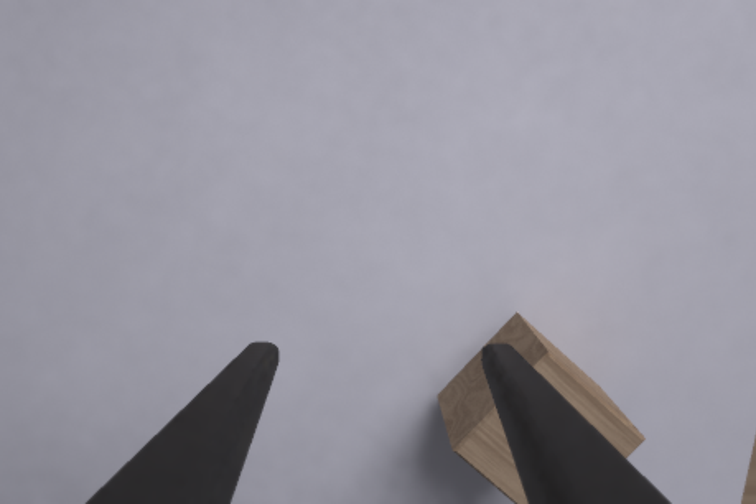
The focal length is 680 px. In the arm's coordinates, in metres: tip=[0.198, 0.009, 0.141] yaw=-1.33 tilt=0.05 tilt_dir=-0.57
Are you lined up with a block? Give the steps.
Block: at (483, 422)
Spot straight below the gripper: (370, 252)
Offset right in the picture ≈ 0.035 m
Offset up in the picture ≈ -0.047 m
Picture right, in the arm's axes = (cos(yaw), sin(yaw)) = (cos(-1.33), sin(-1.33)) = (0.238, -0.971)
Picture up, in the arm's axes = (-sin(yaw), cos(yaw)) = (0.971, 0.238)
Move = offset right × picture right + offset up × picture up = 0.035 × (0.238, -0.971) + (-0.047) × (0.971, 0.238) = (-0.037, -0.045) m
Target = tip + move = (0.198, 0.009) + (-0.037, -0.045) = (0.161, -0.036) m
Length of the move = √((-0.037)² + (-0.045)²) = 0.058 m
Lined up (within 0.02 m)? 0.058 ≥ 0.02, so no
